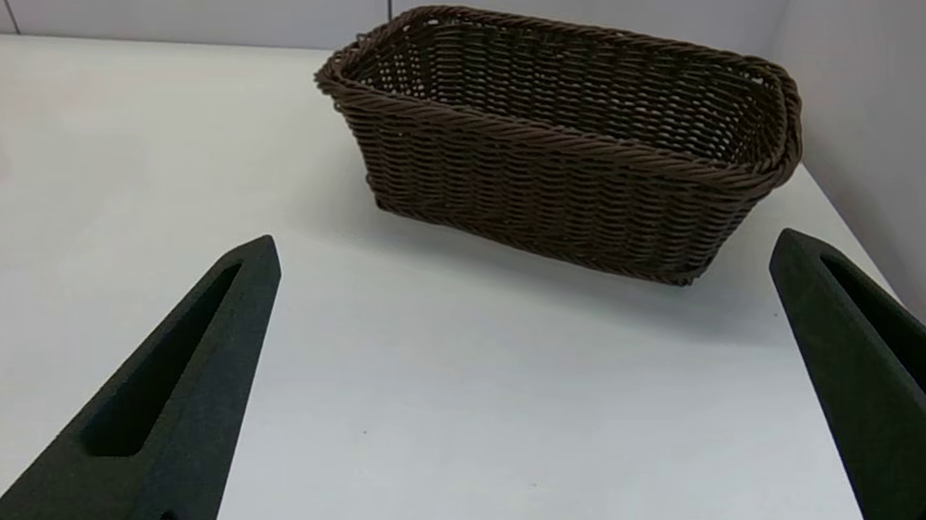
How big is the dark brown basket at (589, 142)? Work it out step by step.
Real size ≈ 25.5 cm
Opposite edges: (333, 97), (783, 183)
Apparent size = √((783 - 333)² + (183 - 97)²) = 458 px
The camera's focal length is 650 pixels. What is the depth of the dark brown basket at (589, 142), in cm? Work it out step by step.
Distance from the camera = focal length × real size / apparent size = 650 × 25.5 / 458 = 36.2 cm
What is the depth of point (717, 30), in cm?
66.7
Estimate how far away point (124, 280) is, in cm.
39.8
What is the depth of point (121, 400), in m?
0.084
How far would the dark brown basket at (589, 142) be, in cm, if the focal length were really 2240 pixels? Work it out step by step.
Distance from the camera = focal length × real size / apparent size = 2240 × 25.5 / 458 = 124.7 cm
